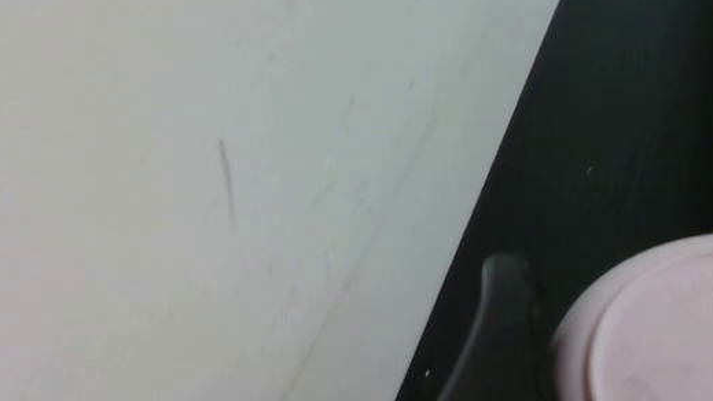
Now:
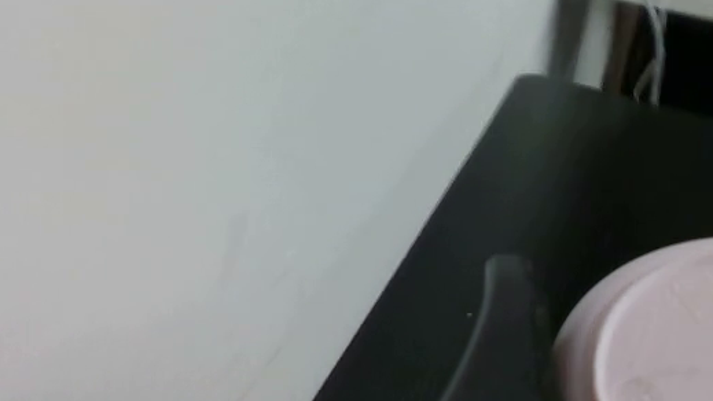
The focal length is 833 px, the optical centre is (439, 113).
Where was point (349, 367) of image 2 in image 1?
[477, 256]
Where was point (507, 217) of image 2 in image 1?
[623, 54]
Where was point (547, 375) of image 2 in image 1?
on the gripper
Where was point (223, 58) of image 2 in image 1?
out of view
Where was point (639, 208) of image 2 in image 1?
out of view
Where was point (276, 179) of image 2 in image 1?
[283, 81]
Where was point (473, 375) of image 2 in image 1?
on the gripper
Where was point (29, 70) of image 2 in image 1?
out of view
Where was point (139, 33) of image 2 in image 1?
out of view
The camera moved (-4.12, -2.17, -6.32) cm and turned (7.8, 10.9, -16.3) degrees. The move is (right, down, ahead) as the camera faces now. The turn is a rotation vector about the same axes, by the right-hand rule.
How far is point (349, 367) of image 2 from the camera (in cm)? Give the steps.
Same point in image 1: (477, 256)
Lens distortion: small
With the camera's turn undone = (477, 256) rotated by (-7.8, -10.9, 16.3) degrees = (257, 360)
Shift in x = 257 − 349 = -92 px
Pixels from centre = 257 − 439 = -182 px
Depth = (focal length × move right − pixels from centre × move ahead) ÷ shift = (833 × (-4.12) − (-182) × (-6.32)) ÷ (-92) = (-3431.96 − 1150.24) ÷ (-92) = -4582.2 ÷ (-92) = 49.8 cm
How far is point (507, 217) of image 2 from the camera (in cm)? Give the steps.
Same point in image 1: (623, 54)
Lens distortion: small
With the camera's turn undone = (623, 54) rotated by (-7.8, -10.9, 16.3) degrees = (457, 197)
Shift in x = 457 − 507 = -50 px
Pixels from centre = 457 − 439 = 18 px
Depth = (focal length × move right − pixels from centre × move ahead) ÷ shift = (833 × (-4.12) − 18 × (-6.32)) ÷ (-50) = (-3431.96 − (-113.76)) ÷ (-50) = -3318.2 ÷ (-50) = 66.4 cm
